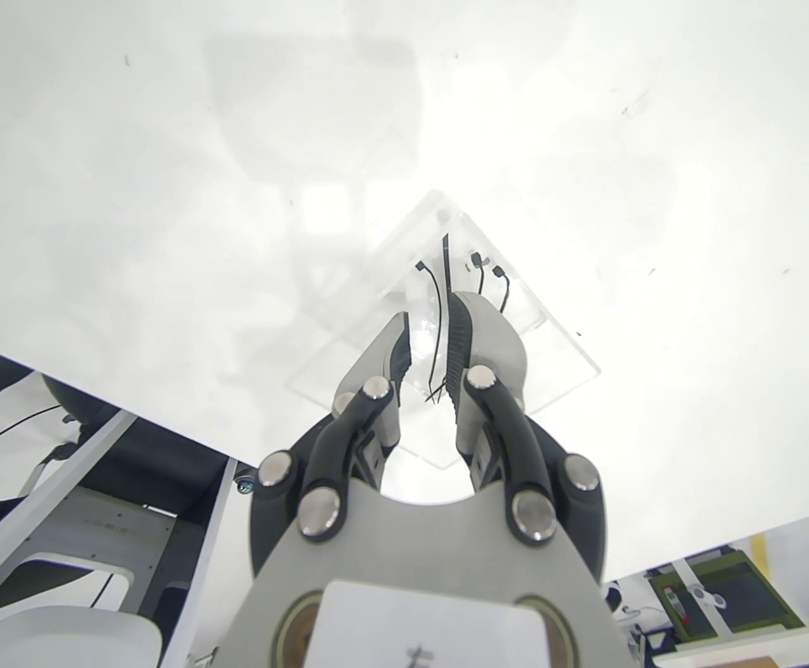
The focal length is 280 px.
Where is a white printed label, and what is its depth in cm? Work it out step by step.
Position in the image: (366, 625)
Edge pixels: (315, 624), (543, 624)
Span in pixels = 543 - 315 = 228 px
True span ≈ 3.4 cm
Depth = focal length × true span / span in pixels = 280 × 3.4 / 228 = 4.2 cm
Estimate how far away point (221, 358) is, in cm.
14.9
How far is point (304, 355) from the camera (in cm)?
15.3
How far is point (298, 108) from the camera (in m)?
0.098
